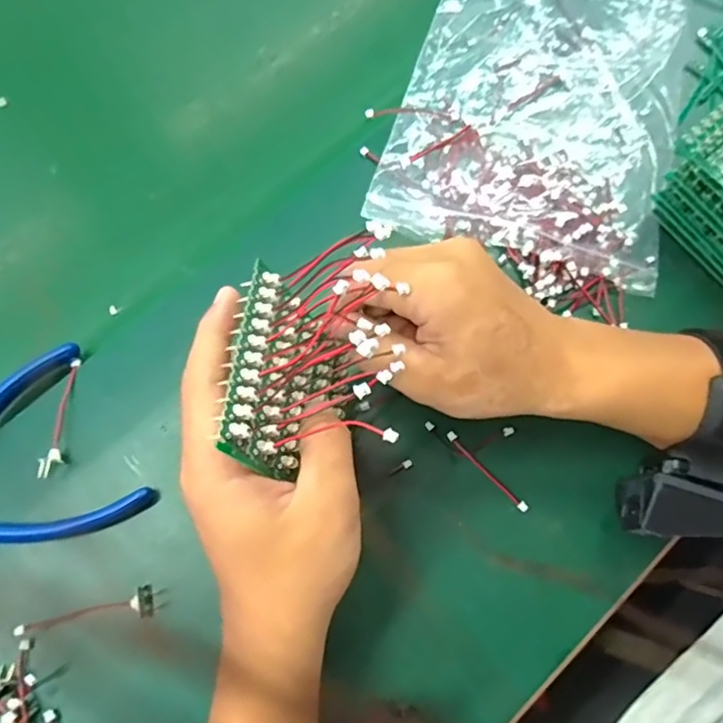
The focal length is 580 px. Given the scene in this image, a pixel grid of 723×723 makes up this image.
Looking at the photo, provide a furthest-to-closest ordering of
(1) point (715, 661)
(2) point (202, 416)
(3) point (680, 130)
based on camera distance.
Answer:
(1) point (715, 661)
(3) point (680, 130)
(2) point (202, 416)

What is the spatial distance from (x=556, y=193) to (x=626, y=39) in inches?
5.62

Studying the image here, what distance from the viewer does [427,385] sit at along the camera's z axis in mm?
252

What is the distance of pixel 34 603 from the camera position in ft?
1.008

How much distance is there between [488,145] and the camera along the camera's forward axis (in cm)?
36.4

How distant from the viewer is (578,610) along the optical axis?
0.908 ft

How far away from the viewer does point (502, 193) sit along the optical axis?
0.339 metres

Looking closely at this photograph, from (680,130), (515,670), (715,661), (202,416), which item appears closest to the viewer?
(202,416)

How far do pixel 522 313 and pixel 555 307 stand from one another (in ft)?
0.284

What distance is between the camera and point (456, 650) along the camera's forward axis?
279 mm

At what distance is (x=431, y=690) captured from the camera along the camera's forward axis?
0.270 m

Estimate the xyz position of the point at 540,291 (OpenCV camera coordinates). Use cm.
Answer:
(10.3, -3.9, 32.5)

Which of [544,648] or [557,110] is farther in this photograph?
[557,110]

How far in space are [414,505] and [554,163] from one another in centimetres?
22.0

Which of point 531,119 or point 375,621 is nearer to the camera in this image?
point 375,621

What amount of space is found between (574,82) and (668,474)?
0.262 meters

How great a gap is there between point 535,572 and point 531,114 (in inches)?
11.02

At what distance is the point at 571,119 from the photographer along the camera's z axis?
0.369m

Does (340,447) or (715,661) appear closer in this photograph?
(340,447)

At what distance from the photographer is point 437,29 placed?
392mm

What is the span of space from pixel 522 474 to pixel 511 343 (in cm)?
9.8

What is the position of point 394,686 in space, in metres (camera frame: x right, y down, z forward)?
(0.016, 0.158, 0.269)

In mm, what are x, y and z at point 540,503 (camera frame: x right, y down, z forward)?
(97, 77, 299)
